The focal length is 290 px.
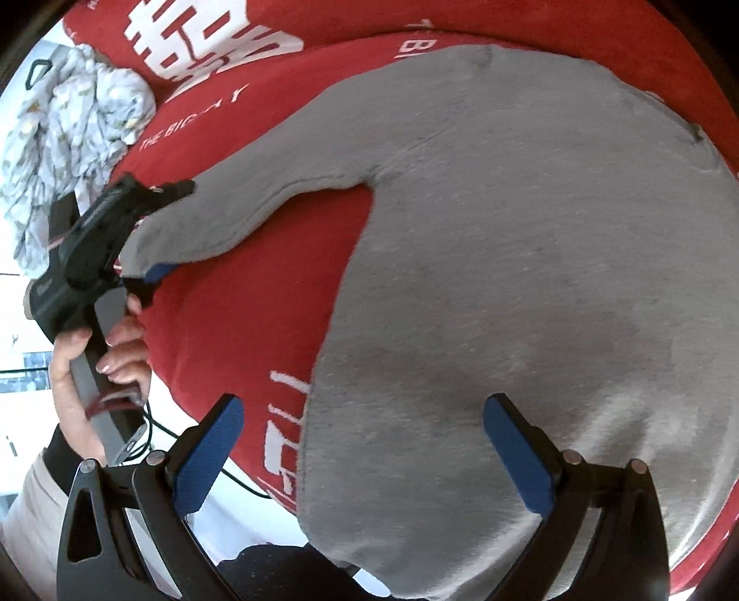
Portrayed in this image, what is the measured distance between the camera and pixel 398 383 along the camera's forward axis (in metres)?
0.15

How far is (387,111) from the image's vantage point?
0.17m

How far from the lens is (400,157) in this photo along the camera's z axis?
0.544 feet

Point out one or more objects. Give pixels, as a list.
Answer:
- large white emblem [202, 48]
- small grey knit sweatshirt [508, 287]
- crumpled pale printed cloth [69, 139]

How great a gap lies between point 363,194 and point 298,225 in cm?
5.4

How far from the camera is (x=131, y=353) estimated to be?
143mm

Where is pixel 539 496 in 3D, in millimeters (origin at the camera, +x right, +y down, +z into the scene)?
(53, 55, 60)

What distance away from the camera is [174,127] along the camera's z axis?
0.30 m

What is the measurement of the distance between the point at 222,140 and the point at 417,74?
0.730 feet

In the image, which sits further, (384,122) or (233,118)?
(233,118)

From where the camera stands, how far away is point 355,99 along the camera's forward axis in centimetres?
18.1

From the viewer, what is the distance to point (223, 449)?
89 millimetres

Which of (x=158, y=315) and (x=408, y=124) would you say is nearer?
(x=408, y=124)

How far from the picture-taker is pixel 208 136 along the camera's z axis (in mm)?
261

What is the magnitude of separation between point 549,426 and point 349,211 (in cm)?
17.5

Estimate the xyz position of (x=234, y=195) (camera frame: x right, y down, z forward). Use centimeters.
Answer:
(-10.6, -9.8, 20.4)

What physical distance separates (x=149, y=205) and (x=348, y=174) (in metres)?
0.14

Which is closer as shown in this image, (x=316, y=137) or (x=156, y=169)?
(x=316, y=137)
